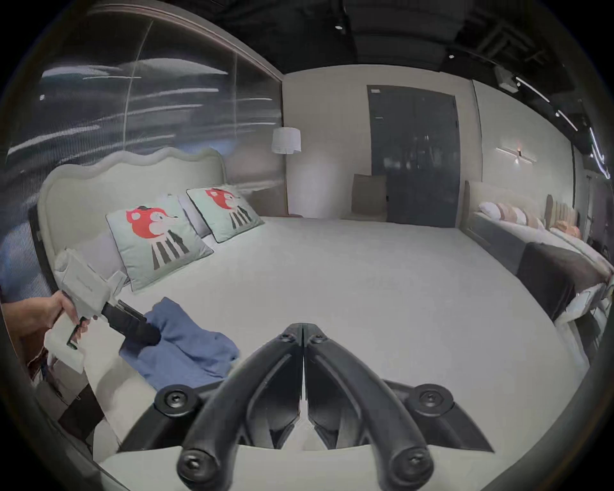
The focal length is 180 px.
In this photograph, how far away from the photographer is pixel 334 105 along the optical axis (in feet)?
7.260

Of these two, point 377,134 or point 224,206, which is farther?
point 377,134

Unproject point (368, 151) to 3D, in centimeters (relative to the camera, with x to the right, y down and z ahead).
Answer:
(90.8, -140.1, 234.7)

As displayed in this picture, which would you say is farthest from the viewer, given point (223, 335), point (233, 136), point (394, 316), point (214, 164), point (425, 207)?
point (425, 207)

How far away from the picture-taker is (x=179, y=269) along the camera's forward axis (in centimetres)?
63.3

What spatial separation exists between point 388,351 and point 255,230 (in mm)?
1006

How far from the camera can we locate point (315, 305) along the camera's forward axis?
44.7cm

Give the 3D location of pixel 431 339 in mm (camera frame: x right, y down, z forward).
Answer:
(269, 200, 301)

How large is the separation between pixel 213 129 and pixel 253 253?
139.8 centimetres

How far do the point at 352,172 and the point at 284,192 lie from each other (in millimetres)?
1117

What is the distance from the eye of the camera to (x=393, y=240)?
86.2cm

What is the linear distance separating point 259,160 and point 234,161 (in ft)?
1.659

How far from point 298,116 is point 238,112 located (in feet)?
3.927

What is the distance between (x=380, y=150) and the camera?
2295 millimetres

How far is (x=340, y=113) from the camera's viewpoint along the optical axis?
2.235m

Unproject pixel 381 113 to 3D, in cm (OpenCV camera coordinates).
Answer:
(109.0, -195.4, 206.4)

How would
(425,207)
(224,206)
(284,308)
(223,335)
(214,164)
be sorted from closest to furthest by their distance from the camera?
(223,335) < (284,308) < (224,206) < (214,164) < (425,207)

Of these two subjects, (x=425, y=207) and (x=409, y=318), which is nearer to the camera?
(x=409, y=318)

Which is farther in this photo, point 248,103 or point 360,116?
point 360,116

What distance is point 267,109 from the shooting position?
209.2 cm

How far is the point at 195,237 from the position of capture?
29.05 inches

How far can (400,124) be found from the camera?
203.9 cm

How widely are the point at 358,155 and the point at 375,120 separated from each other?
62.0 cm
